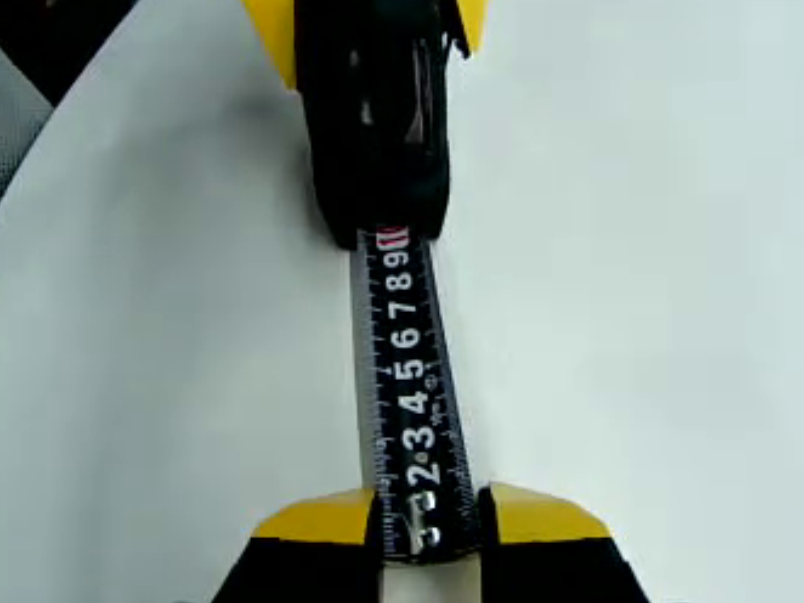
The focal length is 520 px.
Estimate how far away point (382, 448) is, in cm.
12.3
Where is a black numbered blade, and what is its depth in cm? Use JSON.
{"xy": [426, 492], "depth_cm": 11.5}
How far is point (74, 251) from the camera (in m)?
0.185
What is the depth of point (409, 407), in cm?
13.0
